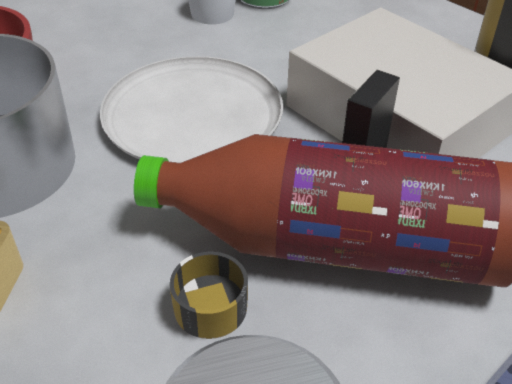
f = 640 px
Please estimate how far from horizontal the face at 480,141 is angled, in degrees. 90
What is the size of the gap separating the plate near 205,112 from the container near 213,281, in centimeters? 8.8
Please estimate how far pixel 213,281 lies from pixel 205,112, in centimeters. 16.3
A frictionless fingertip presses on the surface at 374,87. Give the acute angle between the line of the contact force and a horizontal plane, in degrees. 90
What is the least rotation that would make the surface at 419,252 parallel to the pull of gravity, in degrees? 9
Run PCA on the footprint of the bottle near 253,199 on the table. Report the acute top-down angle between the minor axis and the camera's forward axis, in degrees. 9
